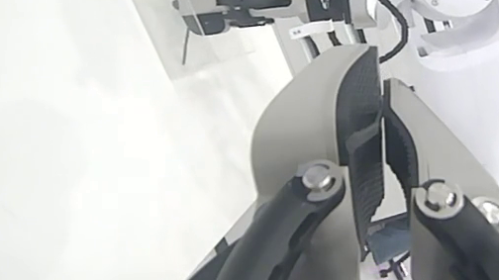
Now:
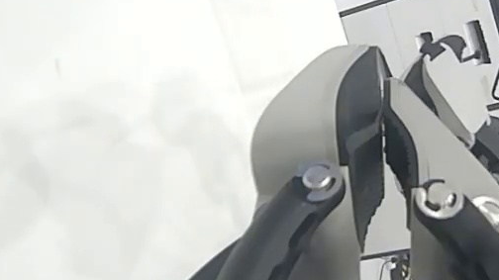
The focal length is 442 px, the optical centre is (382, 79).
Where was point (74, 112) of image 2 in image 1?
[5, 104]
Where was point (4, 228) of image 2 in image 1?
out of view
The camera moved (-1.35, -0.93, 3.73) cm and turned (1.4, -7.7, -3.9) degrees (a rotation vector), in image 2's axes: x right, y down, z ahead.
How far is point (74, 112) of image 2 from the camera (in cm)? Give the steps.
In image 1: (5, 104)
Lens distortion: small
With the camera's turn undone = (5, 104) rotated by (-1.4, 7.7, 3.9) degrees = (96, 91)
Disparity in x = 96 - 74 = 22 px
Pixels from centre = 96 - 382 = -286 px
Depth = (focal length × move right - pixels from centre × move ahead) / disparity = (442 × (-1.35) - (-286) × 3.73) / 22 = (-596.7 - (-1066.78)) / 22 = 470.08 / 22 = 21.4 cm
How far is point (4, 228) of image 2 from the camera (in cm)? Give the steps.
In image 1: out of view, so can't triangulate
Depth by eye ≈ 17.1 cm
